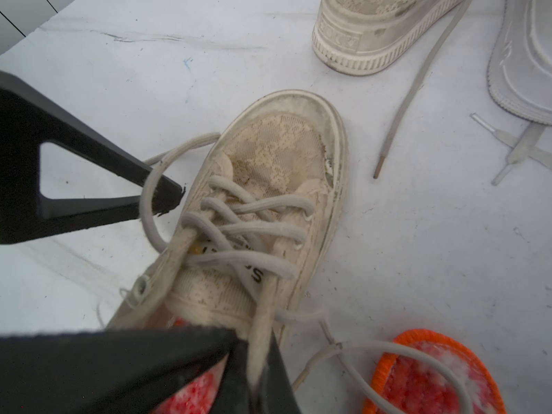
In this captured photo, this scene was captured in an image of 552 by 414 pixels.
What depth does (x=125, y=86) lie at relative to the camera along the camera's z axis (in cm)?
24.6

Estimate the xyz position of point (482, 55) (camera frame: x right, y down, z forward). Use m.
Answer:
(0.174, -0.120, 0.215)

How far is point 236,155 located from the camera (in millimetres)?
142

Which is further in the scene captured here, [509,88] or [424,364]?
[509,88]

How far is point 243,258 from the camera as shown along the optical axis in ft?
0.280

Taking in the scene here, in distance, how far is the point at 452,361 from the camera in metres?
0.136

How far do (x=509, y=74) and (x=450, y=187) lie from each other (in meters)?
0.094

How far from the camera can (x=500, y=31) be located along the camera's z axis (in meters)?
0.220

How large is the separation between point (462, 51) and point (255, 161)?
0.214 meters

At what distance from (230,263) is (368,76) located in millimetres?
210

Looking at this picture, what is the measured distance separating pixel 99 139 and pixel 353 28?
19.5cm

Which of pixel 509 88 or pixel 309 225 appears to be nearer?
pixel 309 225

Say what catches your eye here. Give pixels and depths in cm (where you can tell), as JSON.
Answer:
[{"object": "beige shoe", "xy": [276, 168], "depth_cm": 14.0}, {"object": "loose lace", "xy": [183, 144]}]

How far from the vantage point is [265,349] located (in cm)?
7.2

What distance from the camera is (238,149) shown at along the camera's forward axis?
0.469ft

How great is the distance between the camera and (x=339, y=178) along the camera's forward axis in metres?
0.132

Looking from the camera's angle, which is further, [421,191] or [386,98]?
[386,98]

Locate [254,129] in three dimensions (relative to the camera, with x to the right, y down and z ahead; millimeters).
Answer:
(-15, -46, 146)
